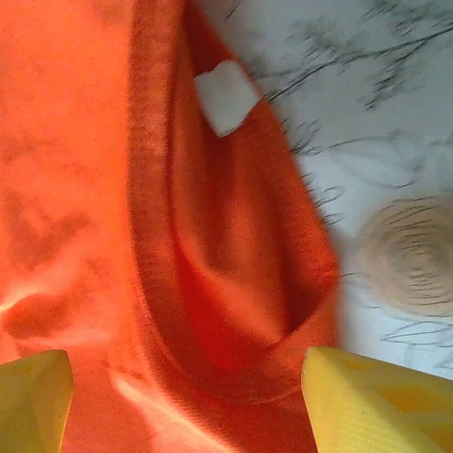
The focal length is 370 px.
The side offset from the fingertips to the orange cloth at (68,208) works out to 0.058 m left.
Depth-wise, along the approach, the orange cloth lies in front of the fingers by 0.103 m.
